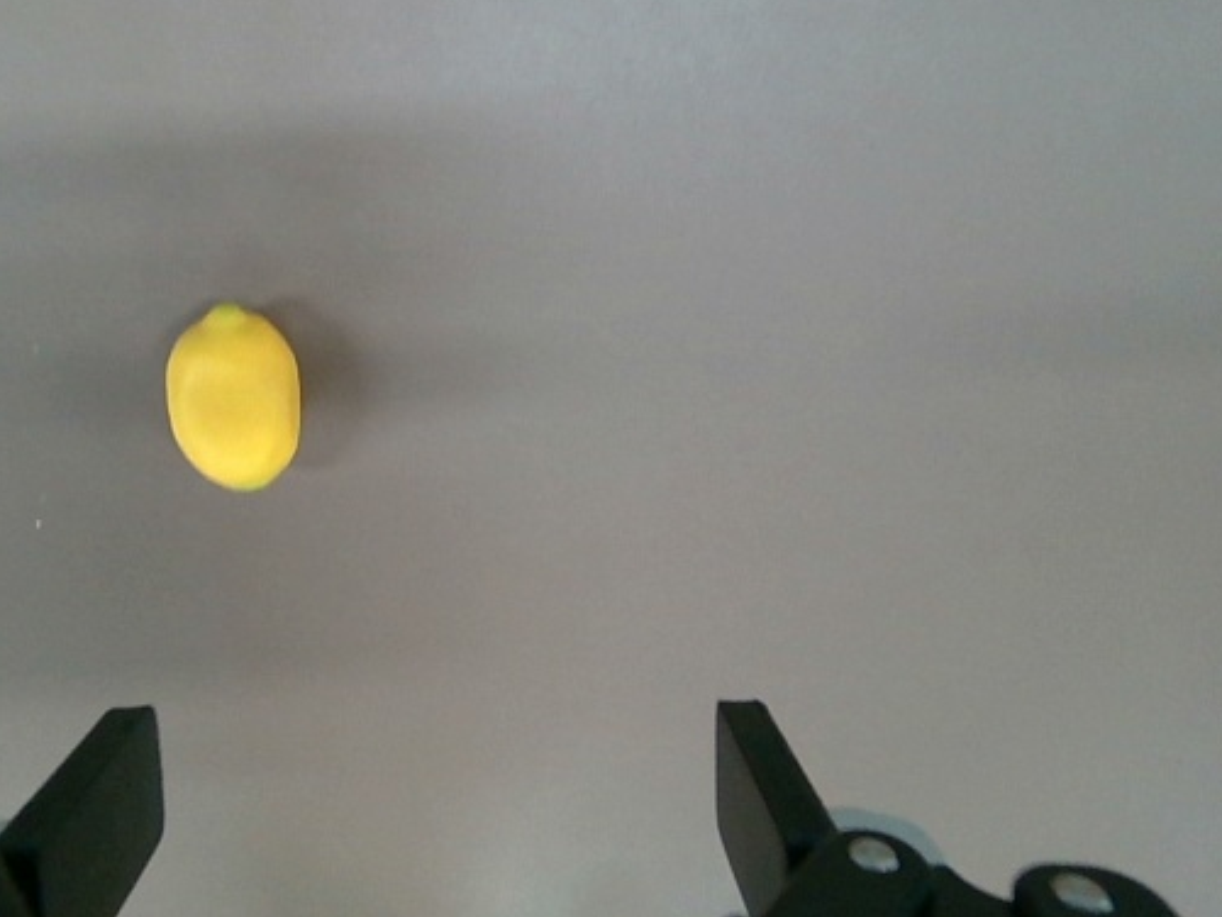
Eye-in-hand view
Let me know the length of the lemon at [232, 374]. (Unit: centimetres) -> 9 cm
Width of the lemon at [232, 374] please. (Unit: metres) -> 0.06 m
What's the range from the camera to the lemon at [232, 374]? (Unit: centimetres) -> 42 cm
